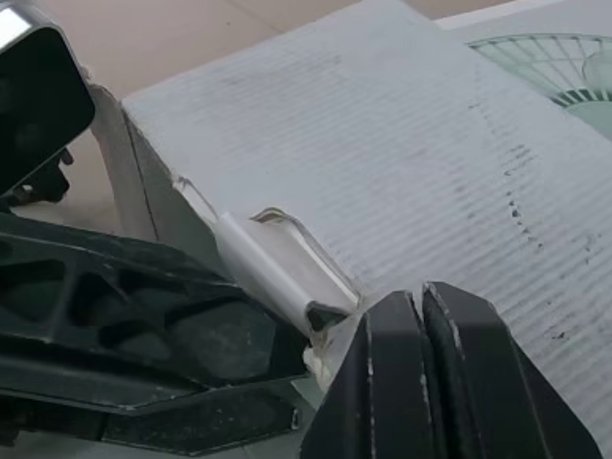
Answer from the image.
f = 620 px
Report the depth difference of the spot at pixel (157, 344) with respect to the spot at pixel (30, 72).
-0.042 m
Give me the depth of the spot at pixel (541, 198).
0.126 m
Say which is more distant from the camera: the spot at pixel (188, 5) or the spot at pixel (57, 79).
the spot at pixel (188, 5)
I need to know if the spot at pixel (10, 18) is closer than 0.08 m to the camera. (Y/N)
N
